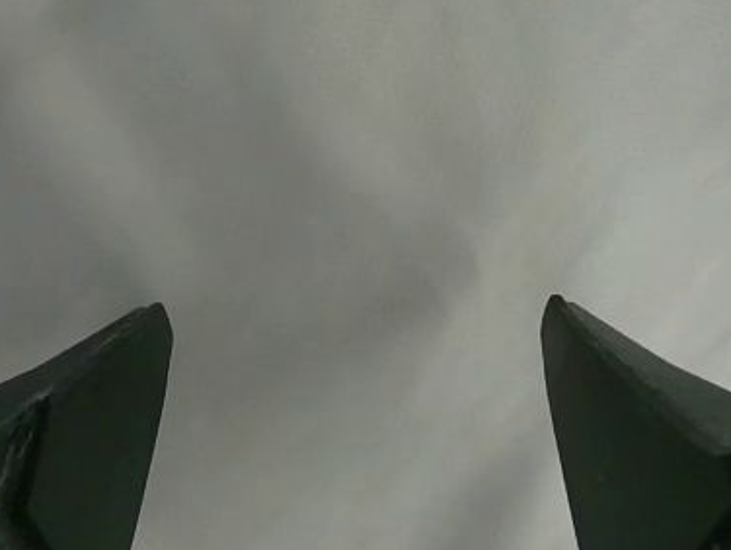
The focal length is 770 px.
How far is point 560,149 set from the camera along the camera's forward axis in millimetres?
165

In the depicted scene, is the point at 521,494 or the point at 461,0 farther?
the point at 521,494

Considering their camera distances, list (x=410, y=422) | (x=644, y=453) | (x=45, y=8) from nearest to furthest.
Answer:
1. (x=644, y=453)
2. (x=45, y=8)
3. (x=410, y=422)

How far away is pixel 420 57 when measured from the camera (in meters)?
0.151

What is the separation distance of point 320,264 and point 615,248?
0.226 ft

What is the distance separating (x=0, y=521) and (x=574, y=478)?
0.294ft

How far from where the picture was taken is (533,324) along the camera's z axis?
0.178 m

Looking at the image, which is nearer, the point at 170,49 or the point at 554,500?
the point at 170,49

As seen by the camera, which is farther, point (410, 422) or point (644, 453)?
point (410, 422)

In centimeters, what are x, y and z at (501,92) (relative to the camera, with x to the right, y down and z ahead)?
(2.8, -3.8, 15.8)

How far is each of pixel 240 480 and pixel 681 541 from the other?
10.8cm

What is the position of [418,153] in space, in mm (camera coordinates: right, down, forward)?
(11, -25, 158)

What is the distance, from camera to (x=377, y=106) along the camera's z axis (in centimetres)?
15.3

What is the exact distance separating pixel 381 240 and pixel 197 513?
0.244 feet

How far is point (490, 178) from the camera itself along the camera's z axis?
0.163 m

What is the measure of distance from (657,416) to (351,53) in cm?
9.0

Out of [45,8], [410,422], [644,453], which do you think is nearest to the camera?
[644,453]

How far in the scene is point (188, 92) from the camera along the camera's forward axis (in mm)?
143

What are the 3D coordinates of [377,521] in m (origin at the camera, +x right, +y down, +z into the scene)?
(0.003, 0.059, 0.187)

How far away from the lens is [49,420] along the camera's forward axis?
9.4 centimetres

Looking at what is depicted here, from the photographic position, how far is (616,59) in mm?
161

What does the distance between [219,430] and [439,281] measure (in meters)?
0.058

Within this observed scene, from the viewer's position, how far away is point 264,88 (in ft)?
0.481
